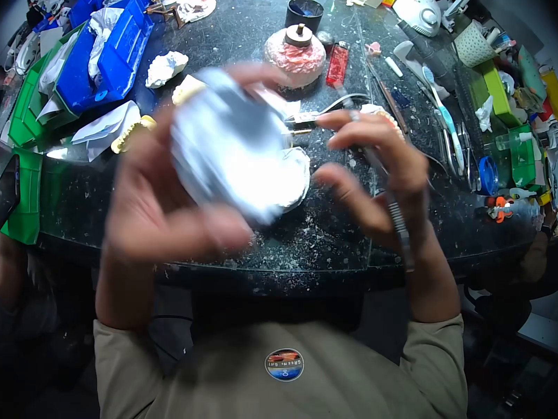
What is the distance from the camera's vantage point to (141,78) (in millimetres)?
213

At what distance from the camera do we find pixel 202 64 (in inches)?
8.96

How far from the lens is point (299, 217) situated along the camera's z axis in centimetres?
24.2

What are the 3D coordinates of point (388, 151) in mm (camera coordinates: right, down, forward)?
(71, -37, 122)

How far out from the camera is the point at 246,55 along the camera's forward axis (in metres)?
0.23

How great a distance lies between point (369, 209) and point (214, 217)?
0.377 ft

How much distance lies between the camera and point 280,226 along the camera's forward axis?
241mm

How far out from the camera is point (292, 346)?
24.6 centimetres

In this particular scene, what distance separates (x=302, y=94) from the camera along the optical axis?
241mm

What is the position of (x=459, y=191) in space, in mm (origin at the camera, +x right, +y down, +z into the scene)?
(309, -28, 268)

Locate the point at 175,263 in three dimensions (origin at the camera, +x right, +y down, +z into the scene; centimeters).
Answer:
(-12.6, 6.6, 23.4)

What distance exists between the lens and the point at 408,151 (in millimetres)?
121

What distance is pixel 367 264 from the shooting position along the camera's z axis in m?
0.25
